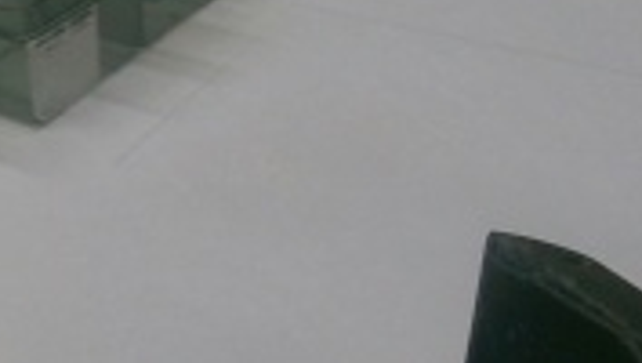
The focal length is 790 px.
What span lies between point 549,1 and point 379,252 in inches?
7.37

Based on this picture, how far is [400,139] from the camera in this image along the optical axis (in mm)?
265

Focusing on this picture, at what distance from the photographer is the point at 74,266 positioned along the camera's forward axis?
200 mm

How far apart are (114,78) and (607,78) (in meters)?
0.175

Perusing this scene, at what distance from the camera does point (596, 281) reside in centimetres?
9.4

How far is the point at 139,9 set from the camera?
0.284 m

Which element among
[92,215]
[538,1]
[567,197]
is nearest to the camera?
[92,215]

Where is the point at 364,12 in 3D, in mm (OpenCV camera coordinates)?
(16, -68, 341)

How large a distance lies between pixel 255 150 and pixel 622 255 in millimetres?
106

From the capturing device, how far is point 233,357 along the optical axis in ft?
0.595

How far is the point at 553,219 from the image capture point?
238 mm

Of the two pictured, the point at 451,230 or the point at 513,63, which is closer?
the point at 451,230

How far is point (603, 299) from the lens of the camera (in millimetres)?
89

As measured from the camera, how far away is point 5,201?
21.8 cm

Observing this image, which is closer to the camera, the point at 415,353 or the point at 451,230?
the point at 415,353

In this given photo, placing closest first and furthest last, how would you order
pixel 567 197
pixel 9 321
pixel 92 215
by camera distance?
pixel 9 321
pixel 92 215
pixel 567 197

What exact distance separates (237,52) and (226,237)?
109 mm

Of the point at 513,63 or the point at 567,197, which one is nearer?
the point at 567,197

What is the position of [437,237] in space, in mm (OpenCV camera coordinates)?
(30, 16, 226)

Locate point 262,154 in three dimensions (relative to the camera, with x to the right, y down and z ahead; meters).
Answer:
(-0.019, -0.008, 0.250)

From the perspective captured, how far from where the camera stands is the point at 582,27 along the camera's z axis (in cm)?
34.4

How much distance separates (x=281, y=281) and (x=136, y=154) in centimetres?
7.0

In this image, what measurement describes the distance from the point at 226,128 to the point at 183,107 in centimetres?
2.0
